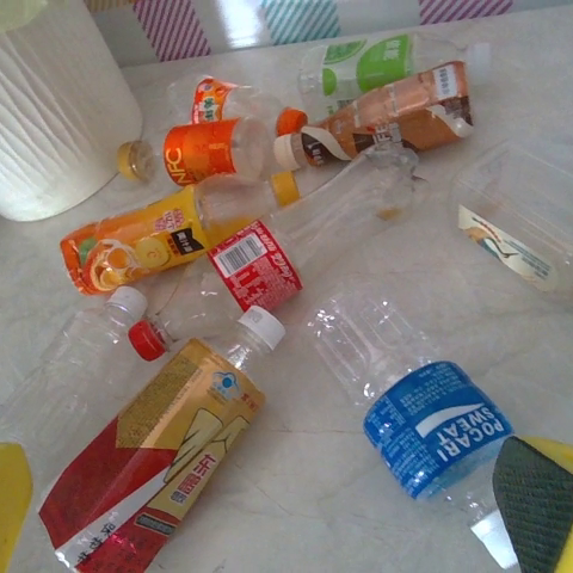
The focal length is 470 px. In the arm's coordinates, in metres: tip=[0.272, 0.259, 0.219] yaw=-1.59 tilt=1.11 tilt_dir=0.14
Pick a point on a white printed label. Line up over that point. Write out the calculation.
White printed label: pixel (535, 267)
Going straight down, the gripper lands at: (381, 566)
Offset right in the image ≈ 0.118 m
Offset up in the image ≈ 0.147 m
Image right, in the arm's axes = (cos(yaw), sin(yaw)) = (cos(-1.59), sin(-1.59)) = (-0.019, -1.000)
Image up, in the arm's axes = (-sin(yaw), cos(yaw)) = (1.000, -0.019)
Move = offset right · image right + offset up · image up = 0.118 · (-0.019, -1.000) + 0.147 · (1.000, -0.019) = (0.145, -0.121) m
Goal = tip + move = (0.272, 0.259) + (0.145, -0.121) = (0.417, 0.138) m
Distance to move = √(0.145² + (-0.121)²) = 0.189 m
Lined up before the move (within 0.02 m)? 0.189 ≥ 0.02, so no
